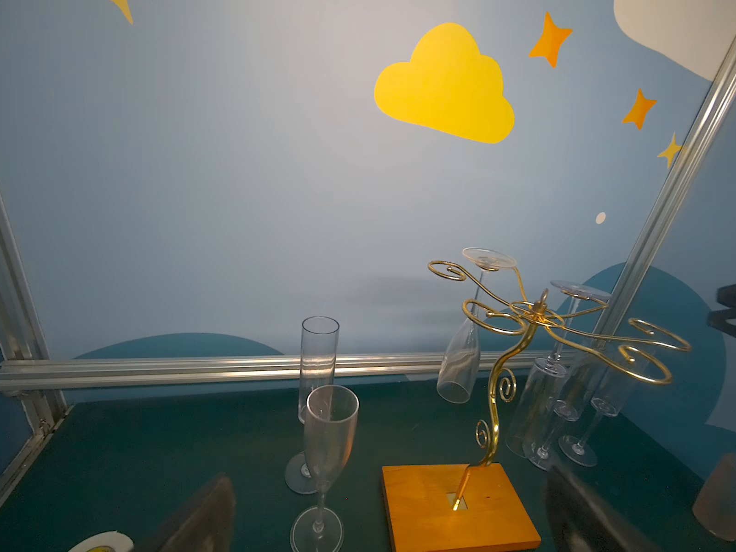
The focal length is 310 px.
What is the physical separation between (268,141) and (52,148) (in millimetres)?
244

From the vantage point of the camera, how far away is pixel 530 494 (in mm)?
464

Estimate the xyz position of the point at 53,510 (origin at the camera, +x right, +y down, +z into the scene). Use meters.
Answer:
(-0.370, 0.258, 0.367)

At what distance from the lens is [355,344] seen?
637 mm

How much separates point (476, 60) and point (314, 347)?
0.464 m

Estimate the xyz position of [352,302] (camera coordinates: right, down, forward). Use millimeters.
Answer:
(-28, 52, 598)

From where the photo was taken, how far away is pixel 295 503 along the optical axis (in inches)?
16.03

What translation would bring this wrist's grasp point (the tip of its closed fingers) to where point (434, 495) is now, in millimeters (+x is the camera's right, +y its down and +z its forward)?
(92, 240, 332)

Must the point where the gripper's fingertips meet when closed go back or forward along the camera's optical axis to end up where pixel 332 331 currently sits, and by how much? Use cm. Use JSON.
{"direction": "forward", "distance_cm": 29.3}

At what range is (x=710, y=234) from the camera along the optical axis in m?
0.594

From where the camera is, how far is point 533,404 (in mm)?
401

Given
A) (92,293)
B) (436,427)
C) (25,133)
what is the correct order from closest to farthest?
(25,133)
(92,293)
(436,427)

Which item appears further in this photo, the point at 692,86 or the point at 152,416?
the point at 692,86

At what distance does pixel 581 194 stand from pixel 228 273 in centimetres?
68.9

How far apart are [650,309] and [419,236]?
1.959ft

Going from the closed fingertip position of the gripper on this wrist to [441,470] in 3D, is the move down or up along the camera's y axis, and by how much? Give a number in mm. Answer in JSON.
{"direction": "down", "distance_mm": 229}

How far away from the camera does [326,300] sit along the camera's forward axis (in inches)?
22.93

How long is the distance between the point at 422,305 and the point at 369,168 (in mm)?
278

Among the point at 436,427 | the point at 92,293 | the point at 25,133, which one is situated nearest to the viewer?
the point at 25,133

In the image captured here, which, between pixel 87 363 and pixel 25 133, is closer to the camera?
pixel 25 133

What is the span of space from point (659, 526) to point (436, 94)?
0.736 m

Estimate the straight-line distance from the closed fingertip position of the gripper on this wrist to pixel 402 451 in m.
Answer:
0.469

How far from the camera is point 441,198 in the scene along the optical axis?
558 millimetres

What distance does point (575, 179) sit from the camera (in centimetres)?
60.5

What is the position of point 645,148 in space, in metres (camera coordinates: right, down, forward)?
(0.563, -0.239, 0.612)

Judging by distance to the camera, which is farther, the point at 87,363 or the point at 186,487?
the point at 87,363

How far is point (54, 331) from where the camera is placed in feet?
1.583
